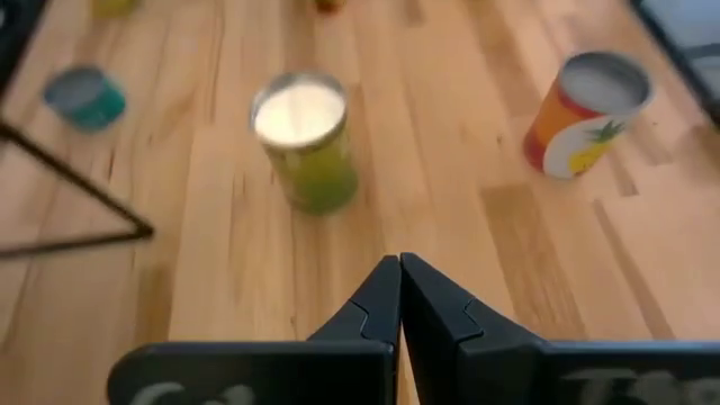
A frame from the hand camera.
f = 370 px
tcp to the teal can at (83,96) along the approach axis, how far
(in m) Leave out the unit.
0.280
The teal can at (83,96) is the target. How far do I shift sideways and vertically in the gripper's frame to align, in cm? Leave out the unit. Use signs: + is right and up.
(-29.2, 3.6)
